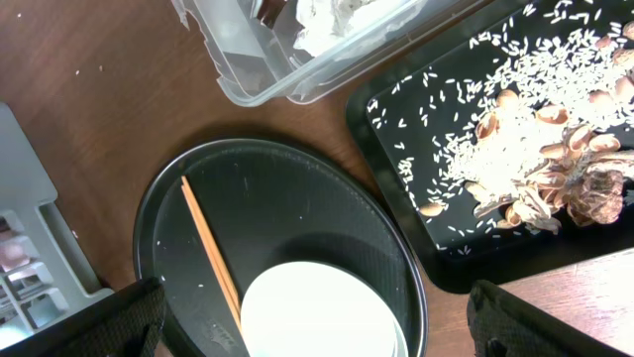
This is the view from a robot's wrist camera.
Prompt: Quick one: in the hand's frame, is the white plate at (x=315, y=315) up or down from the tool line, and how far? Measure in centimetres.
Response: 21.1 cm down

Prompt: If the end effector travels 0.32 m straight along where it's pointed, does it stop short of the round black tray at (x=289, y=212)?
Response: no

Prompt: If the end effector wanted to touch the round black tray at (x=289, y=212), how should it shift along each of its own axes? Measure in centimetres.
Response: 2.7 cm to the left, then 10.3 cm down, then 22.1 cm forward

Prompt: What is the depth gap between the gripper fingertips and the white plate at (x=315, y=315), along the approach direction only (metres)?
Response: 0.185 m

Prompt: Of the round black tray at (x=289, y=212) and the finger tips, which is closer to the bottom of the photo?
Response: the finger tips

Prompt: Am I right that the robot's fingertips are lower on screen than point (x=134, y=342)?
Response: no

